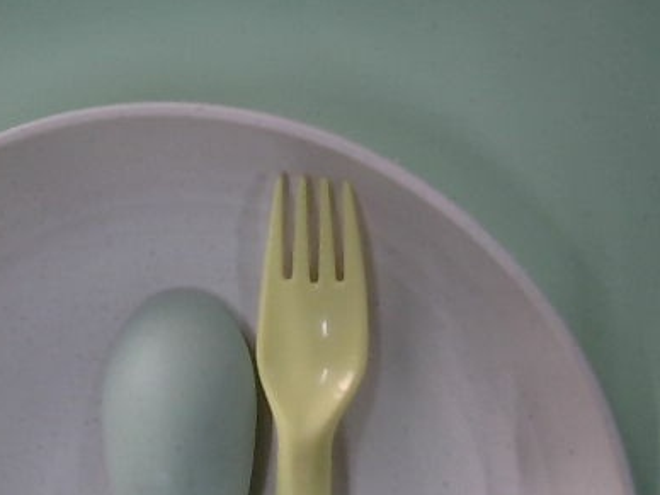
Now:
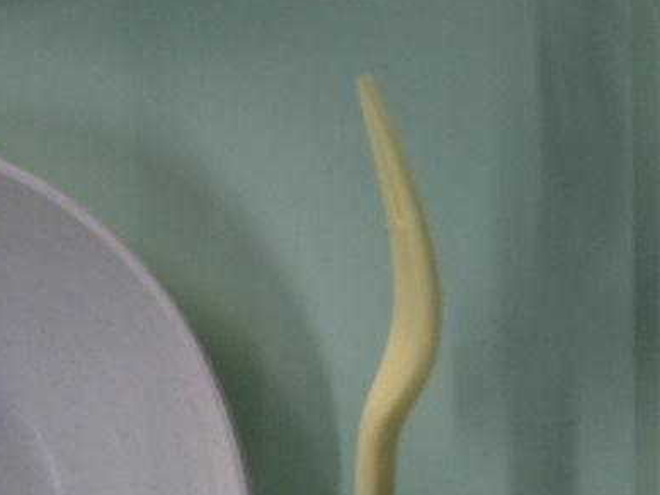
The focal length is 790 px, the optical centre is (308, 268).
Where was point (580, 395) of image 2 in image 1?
out of view
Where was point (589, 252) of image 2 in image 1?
out of view
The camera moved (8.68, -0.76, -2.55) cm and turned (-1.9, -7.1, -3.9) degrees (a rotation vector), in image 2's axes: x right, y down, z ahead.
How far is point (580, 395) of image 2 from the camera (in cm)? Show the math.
Same point in image 1: out of view, so can't triangulate
Estimated depth ≈ 18.5 cm
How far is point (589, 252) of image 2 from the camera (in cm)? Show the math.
Same point in image 1: out of view, so can't triangulate
Estimated depth ≈ 18.4 cm
